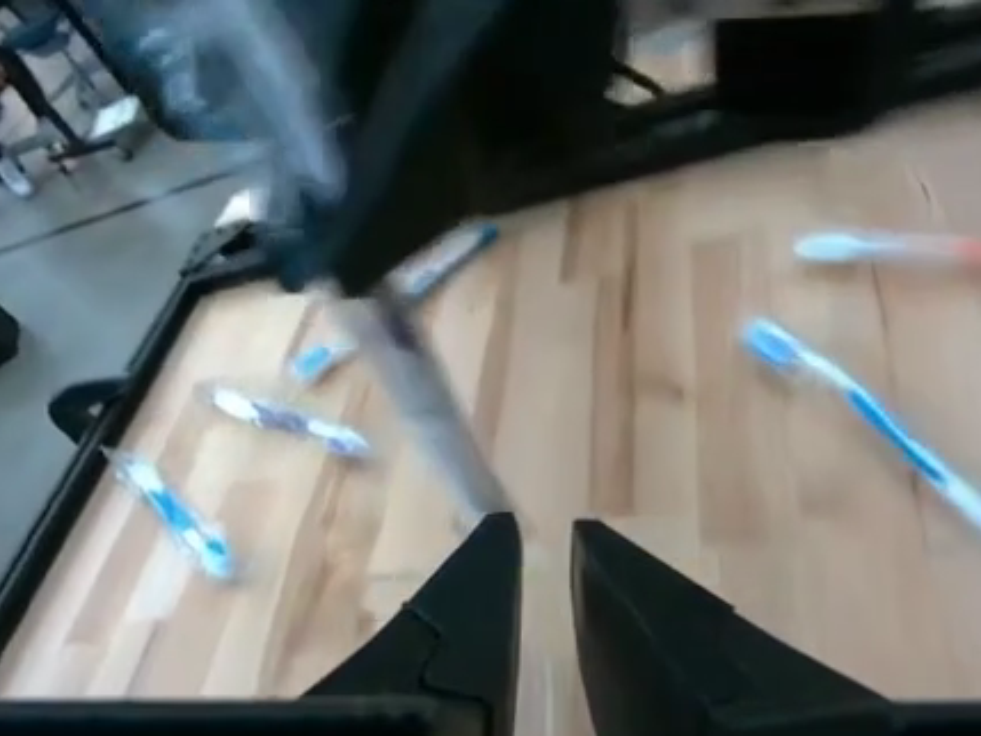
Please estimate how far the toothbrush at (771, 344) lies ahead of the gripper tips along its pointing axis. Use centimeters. 26.5
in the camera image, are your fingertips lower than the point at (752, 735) no
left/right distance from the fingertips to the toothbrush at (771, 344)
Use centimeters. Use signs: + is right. +13.8
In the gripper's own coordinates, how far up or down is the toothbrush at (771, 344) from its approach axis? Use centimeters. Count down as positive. +3.6
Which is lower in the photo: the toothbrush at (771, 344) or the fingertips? the fingertips
